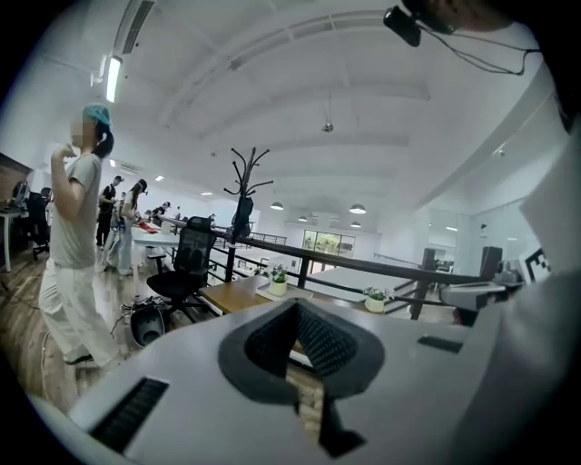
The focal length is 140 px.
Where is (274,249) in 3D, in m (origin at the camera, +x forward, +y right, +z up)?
(1.249, -0.161, -0.158)

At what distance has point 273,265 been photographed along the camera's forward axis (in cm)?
82.3

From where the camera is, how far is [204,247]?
146.8 cm

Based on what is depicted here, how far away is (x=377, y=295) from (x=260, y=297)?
2.262ft

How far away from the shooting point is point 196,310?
1349 mm

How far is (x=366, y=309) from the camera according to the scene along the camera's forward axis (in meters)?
0.740

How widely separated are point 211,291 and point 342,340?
0.817m

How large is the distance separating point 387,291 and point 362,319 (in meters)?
0.850

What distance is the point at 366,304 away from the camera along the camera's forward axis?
2.527 feet

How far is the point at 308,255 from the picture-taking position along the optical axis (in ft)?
3.624

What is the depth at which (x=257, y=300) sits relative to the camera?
686mm

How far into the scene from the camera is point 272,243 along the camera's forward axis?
1.277m

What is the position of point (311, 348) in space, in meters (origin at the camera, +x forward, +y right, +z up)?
(0.074, 0.013, -0.077)

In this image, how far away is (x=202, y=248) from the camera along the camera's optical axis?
1.463 m

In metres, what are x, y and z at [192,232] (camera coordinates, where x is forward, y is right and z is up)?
(1.480, -1.239, -0.009)
